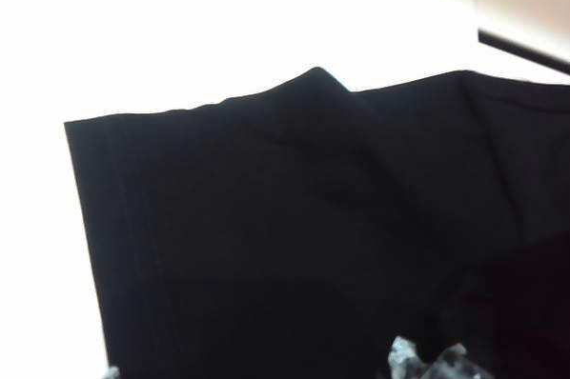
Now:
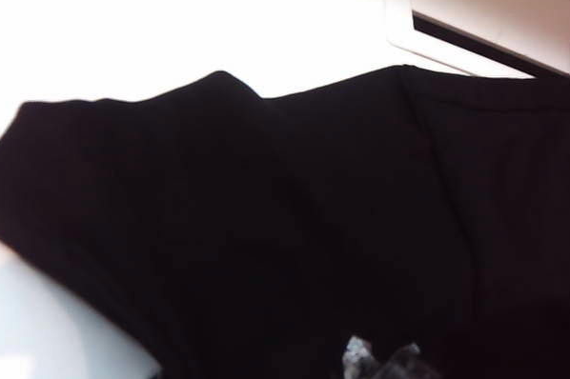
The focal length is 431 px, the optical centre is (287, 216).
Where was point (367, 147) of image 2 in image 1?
[433, 132]
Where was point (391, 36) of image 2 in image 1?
[458, 47]
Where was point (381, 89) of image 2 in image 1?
[447, 87]
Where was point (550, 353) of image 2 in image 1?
out of view
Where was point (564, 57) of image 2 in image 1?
out of view
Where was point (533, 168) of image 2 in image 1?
out of view
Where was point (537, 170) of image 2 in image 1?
out of view
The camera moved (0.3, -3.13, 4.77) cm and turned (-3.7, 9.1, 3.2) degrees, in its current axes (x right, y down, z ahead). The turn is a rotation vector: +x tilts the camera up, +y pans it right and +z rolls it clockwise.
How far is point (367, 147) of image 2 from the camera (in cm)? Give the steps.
In image 1: (433, 132)
Lens distortion: small
With the camera's turn undone = (433, 132) rotated by (3.7, -9.1, -3.2) degrees = (356, 101)
Parallax in y = 101 − 147 = -46 px
Pixels from centre = 101 − 216 = -115 px
Depth = (focal length × move down − pixels from centre × move ahead) ÷ parallax = (431 × (-3.13) − (-115) × 4.77) ÷ (-46) = (-1349.03 − (-548.55)) ÷ (-46) = -800.48 ÷ (-46) = 17.4 cm
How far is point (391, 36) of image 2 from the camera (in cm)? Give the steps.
In image 1: (458, 47)
Lens distortion: small
With the camera's turn undone = (458, 47) rotated by (3.7, -9.1, -3.2) degrees = (376, 16)
Parallax in y = 16 − 36 = -20 px
Pixels from centre = 16 − 216 = -200 px
Depth = (focal length × move down − pixels from centre × move ahead) ÷ parallax = (431 × (-3.13) − (-200) × 4.77) ÷ (-20) = (-1349.03 − (-954)) ÷ (-20) = -395.03 ÷ (-20) = 19.8 cm
